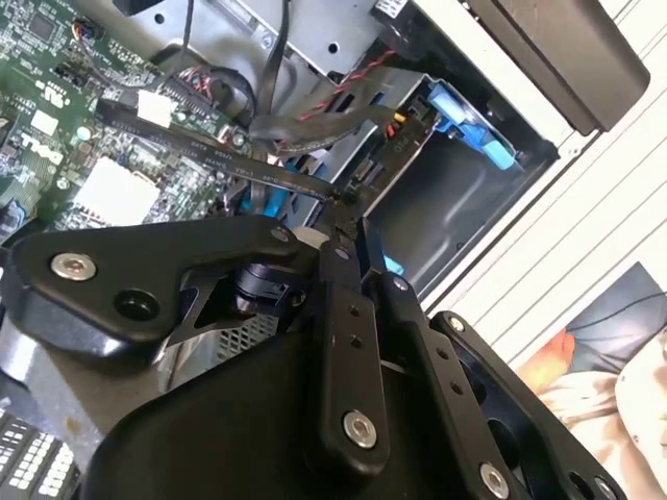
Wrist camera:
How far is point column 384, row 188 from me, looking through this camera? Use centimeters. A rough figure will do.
19 centimetres
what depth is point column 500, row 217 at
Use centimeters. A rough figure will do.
19 centimetres
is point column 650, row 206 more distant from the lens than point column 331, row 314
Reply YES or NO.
YES
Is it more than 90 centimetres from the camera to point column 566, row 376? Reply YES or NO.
NO
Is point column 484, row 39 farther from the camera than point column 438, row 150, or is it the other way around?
point column 438, row 150
